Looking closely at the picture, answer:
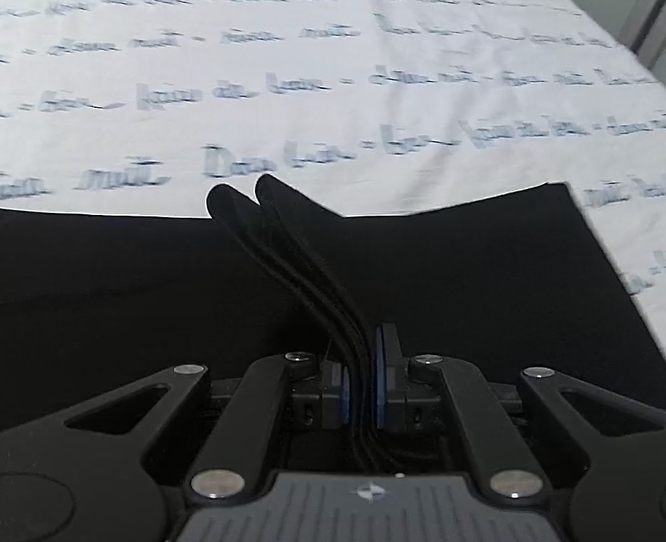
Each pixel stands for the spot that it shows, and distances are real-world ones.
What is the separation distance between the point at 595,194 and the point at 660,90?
0.240 m

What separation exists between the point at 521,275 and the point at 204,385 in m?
0.196

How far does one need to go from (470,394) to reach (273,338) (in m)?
0.119

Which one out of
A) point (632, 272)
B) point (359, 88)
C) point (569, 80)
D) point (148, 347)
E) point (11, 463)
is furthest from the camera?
point (569, 80)

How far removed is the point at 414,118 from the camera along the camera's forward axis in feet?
1.053

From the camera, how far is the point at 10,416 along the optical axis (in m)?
0.163

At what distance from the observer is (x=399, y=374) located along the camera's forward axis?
115 mm

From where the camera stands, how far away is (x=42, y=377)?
176mm

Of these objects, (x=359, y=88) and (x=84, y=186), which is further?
(x=359, y=88)

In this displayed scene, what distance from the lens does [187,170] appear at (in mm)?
259

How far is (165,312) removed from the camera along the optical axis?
0.202m

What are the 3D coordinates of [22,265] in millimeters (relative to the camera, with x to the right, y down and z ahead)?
(-141, 1, 199)

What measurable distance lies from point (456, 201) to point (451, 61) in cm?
16.3

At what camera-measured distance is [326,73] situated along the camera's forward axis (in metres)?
0.334

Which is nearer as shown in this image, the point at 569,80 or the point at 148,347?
the point at 148,347

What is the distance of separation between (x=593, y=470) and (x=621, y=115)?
43.0 cm

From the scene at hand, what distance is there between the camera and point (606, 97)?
0.402m

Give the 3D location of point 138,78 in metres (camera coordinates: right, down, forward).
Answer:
(-0.129, -0.122, 0.297)

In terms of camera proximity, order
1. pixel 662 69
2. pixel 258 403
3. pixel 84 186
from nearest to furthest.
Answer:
pixel 258 403, pixel 84 186, pixel 662 69

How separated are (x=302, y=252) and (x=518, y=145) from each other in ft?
0.757

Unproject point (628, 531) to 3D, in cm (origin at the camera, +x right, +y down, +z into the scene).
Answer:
(3.5, 3.3, 4.9)

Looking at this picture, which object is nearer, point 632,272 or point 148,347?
point 148,347

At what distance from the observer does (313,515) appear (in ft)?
0.192
